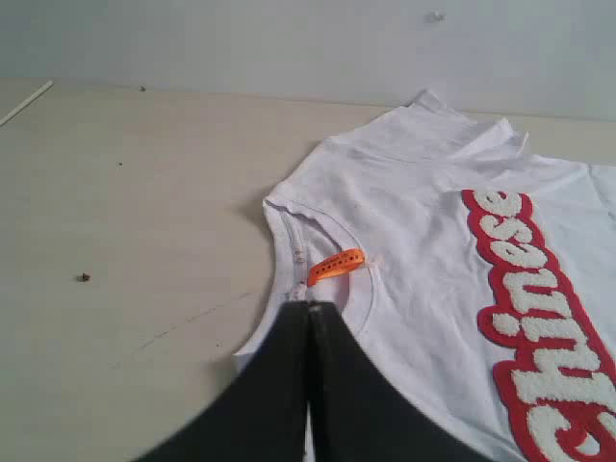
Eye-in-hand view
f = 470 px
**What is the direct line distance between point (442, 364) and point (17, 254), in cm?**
about 33.4 cm

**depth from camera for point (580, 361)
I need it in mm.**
about 323 mm

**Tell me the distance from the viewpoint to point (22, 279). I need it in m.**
about 0.360 m

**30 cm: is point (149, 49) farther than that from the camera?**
yes

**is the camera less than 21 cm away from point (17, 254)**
no

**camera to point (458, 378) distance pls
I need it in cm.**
about 30.8 cm

